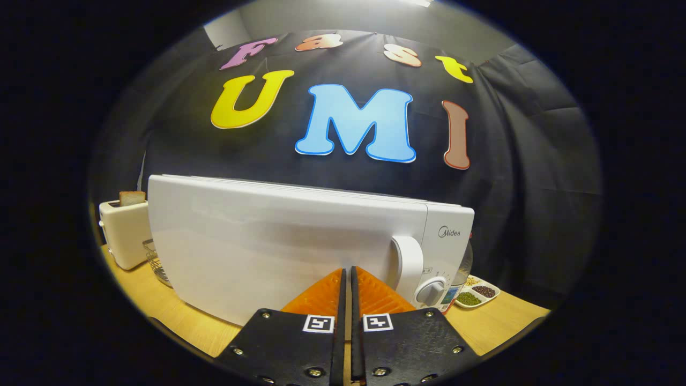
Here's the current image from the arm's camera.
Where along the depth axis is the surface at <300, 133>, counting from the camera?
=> 458 millimetres
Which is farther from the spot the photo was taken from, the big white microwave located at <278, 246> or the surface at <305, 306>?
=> the big white microwave located at <278, 246>
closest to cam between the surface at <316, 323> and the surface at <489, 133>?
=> the surface at <316, 323>
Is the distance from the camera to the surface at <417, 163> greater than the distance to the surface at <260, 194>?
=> yes
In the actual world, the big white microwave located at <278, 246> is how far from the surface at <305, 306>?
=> 66 millimetres
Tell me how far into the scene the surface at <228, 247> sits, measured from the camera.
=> 127 millimetres
